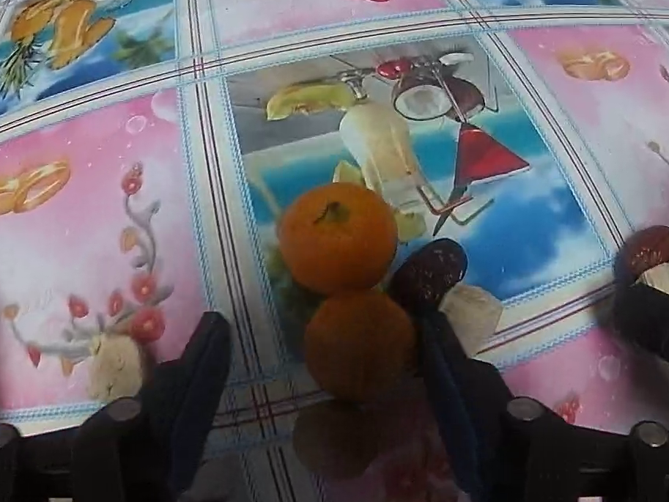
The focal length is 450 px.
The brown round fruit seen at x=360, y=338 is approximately 3.0 cm in width.
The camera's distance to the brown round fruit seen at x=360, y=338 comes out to 11.3 cm.
